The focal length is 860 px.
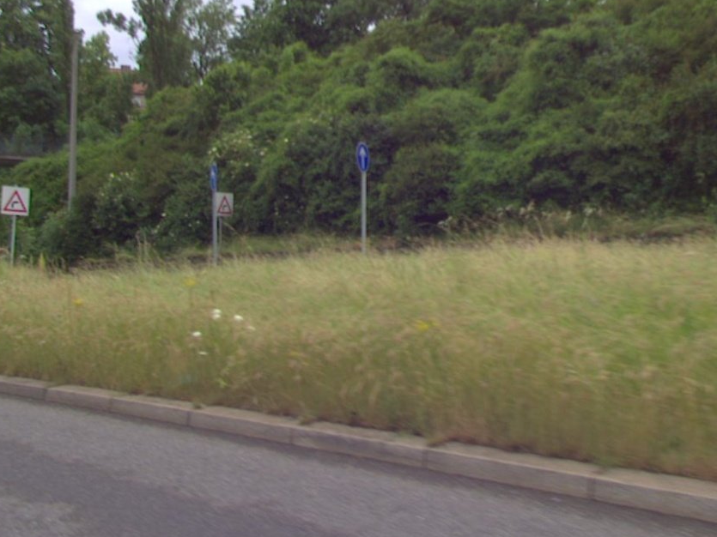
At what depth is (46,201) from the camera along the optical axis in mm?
45623

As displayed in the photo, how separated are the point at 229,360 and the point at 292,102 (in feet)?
119

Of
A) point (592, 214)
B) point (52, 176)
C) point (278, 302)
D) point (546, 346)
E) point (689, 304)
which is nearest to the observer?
point (546, 346)

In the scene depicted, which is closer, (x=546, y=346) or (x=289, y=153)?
(x=546, y=346)

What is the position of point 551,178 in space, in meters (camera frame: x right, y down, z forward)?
(5.78, -2.62, 25.53)

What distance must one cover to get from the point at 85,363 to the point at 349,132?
22789 millimetres

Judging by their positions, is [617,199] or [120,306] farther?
[617,199]

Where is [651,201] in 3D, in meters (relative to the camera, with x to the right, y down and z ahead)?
(8.21, -1.85, 23.91)

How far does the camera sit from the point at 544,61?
92.9 feet

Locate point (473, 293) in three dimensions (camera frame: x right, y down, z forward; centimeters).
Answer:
(112, 24, 837)

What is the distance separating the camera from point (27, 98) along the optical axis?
201ft

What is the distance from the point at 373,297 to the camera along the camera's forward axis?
849 cm

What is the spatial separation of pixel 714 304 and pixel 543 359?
172 centimetres

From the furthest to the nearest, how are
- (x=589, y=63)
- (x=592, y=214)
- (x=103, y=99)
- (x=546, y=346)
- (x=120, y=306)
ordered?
1. (x=103, y=99)
2. (x=589, y=63)
3. (x=592, y=214)
4. (x=120, y=306)
5. (x=546, y=346)

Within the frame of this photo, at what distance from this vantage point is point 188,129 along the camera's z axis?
4437cm

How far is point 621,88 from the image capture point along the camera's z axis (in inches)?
1048

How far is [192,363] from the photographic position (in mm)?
8117

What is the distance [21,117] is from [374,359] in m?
59.9

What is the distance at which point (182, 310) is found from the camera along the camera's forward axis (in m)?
8.97

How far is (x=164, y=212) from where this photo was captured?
37955 millimetres

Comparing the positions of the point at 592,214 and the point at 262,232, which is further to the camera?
the point at 262,232

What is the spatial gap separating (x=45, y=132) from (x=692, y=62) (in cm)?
4810

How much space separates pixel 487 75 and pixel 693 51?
27.7 ft
